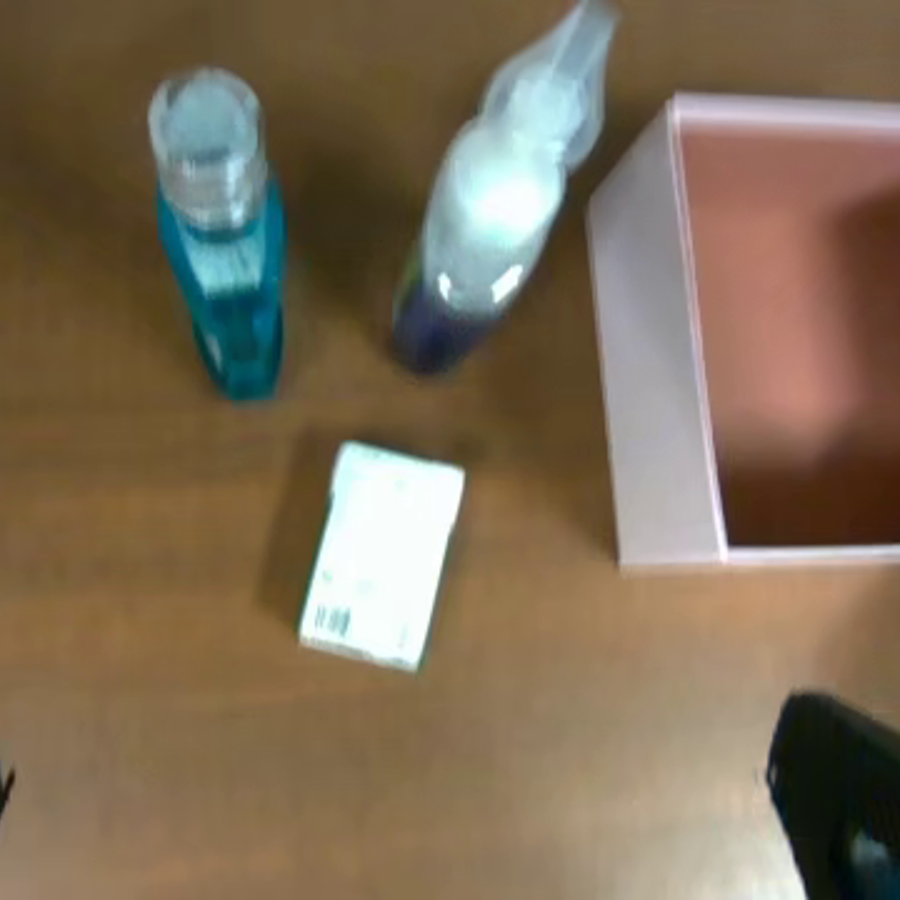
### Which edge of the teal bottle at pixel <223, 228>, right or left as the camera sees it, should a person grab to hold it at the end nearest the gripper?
right

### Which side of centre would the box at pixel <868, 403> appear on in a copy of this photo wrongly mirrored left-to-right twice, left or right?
right

